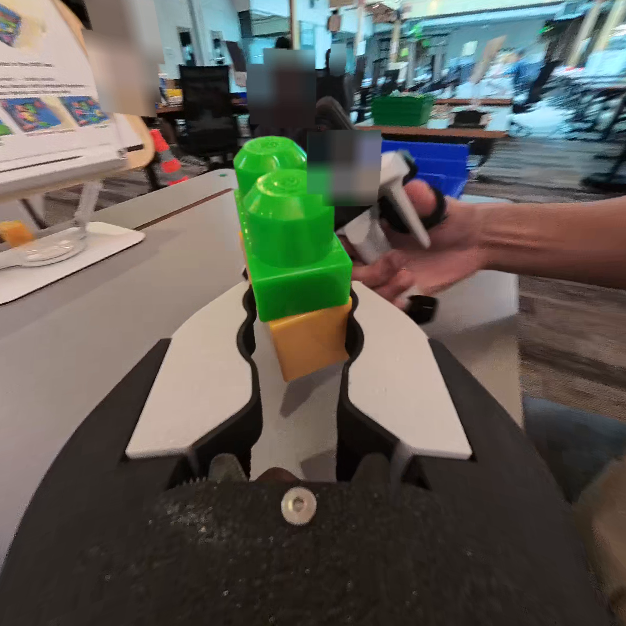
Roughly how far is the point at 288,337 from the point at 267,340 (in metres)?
0.184

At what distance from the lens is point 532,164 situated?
355.1 cm

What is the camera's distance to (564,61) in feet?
16.488

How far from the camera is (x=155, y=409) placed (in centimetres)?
6.9

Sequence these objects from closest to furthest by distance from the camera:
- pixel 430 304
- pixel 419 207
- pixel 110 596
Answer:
pixel 110 596 < pixel 419 207 < pixel 430 304

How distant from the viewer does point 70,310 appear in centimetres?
32.7

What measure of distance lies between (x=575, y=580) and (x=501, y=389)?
226 mm

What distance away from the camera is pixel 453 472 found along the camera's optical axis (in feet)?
0.195

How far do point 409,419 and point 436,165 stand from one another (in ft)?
1.946

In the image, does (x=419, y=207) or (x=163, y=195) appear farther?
(x=163, y=195)

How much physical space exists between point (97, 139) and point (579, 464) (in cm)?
71.0

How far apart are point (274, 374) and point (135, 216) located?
50.5 cm

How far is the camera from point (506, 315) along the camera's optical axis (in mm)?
313

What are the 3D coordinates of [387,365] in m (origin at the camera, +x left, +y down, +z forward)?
(-0.021, 0.015, 0.083)

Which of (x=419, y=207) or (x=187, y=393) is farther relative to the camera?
(x=419, y=207)

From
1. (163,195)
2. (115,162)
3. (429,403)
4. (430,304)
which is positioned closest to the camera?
(429,403)

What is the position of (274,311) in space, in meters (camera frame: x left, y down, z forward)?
(0.014, -0.001, 0.100)

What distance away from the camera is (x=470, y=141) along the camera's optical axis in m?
1.539

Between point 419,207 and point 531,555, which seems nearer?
point 531,555

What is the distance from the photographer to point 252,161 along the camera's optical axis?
9.7 centimetres

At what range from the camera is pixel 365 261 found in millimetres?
237

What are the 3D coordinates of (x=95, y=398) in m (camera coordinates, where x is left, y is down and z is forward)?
(0.182, 0.071, 0.236)

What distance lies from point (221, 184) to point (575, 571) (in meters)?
0.814
